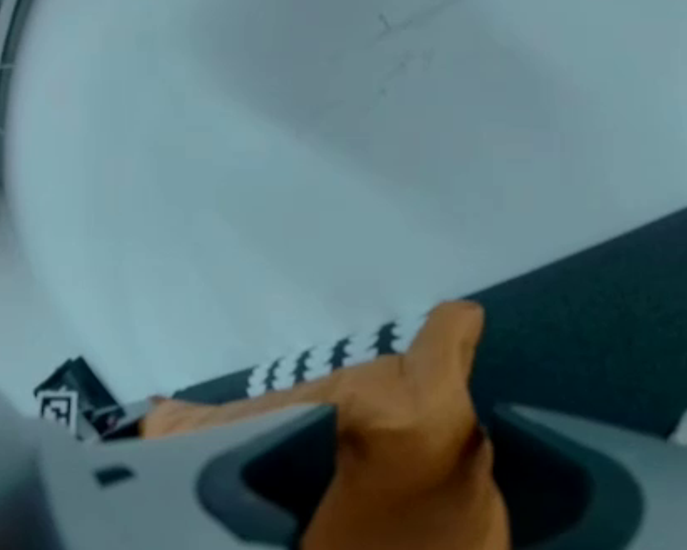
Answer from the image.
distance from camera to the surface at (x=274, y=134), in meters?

roughly 0.268m

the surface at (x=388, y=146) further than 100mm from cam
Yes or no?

yes

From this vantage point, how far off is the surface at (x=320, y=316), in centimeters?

roughly 34.1cm

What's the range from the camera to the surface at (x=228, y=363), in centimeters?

roughly 47.8cm

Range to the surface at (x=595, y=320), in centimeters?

roughly 15.1cm

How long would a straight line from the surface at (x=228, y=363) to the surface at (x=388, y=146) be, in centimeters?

roughly 47.4cm

